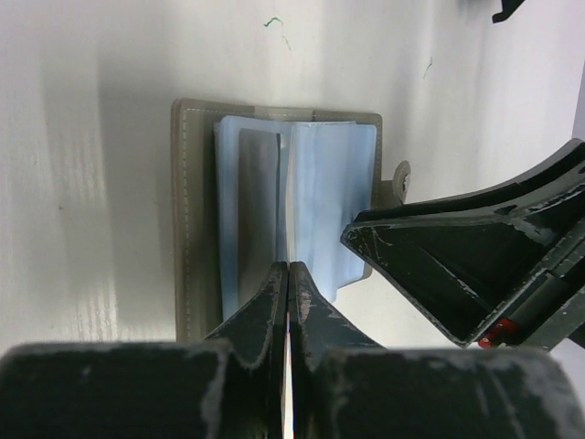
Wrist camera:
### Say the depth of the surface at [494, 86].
341 mm

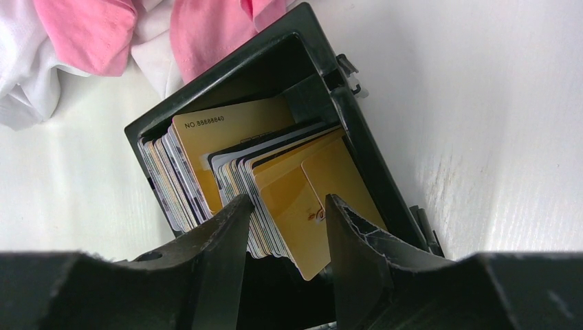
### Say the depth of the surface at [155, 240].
278 mm

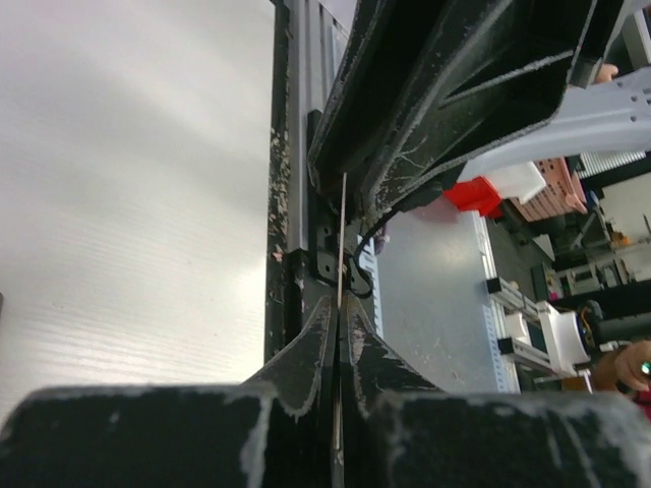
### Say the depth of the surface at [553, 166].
1109 mm

